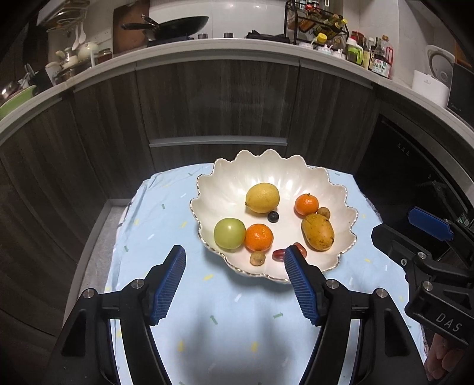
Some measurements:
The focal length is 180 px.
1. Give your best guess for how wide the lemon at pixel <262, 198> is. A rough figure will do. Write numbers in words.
fifty-nine millimetres
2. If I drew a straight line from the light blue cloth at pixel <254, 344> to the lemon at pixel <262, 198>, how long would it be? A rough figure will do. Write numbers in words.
two hundred twenty-eight millimetres
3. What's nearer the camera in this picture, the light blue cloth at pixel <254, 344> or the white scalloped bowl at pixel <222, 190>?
the light blue cloth
